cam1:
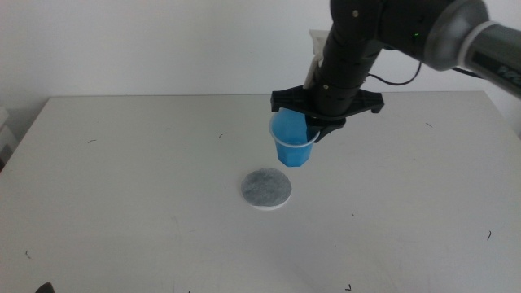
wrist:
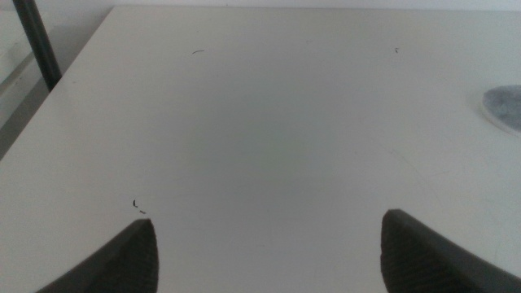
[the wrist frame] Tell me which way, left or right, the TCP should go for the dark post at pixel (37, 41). left
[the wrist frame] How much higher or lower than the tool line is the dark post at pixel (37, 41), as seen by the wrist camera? up by 3.8 centimetres
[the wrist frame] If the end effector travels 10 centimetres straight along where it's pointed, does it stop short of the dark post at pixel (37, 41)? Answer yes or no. yes
